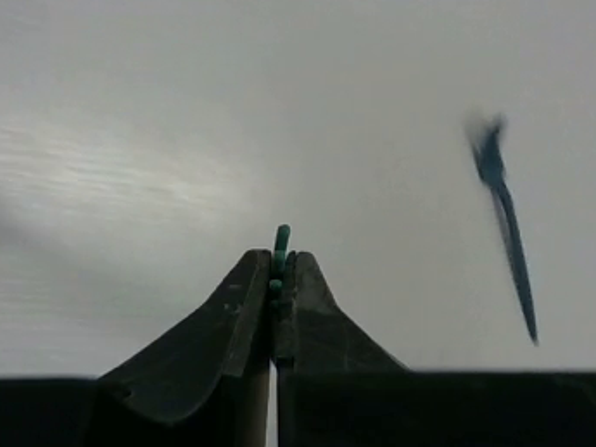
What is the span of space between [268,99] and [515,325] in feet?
0.84

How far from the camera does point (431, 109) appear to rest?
410mm

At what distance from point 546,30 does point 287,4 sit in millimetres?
228

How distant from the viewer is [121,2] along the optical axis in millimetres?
290

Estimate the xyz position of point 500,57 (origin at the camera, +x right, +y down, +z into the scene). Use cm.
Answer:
(13.6, -11.2, 44.4)

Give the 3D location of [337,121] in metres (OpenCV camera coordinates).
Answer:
(0.021, -0.057, 0.368)

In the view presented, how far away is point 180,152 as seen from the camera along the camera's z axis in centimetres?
31.5

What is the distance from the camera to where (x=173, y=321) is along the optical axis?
0.32 meters

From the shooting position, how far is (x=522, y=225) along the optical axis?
472 millimetres

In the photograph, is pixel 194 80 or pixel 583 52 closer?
pixel 194 80

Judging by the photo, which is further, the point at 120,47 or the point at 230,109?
the point at 230,109

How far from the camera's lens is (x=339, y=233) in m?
0.38

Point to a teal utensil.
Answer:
[284,237]

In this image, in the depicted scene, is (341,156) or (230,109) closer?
(230,109)

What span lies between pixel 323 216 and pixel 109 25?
151 millimetres

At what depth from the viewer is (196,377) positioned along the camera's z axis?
0.259 feet

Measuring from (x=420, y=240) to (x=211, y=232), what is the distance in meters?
0.15

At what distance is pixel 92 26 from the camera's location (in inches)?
11.18
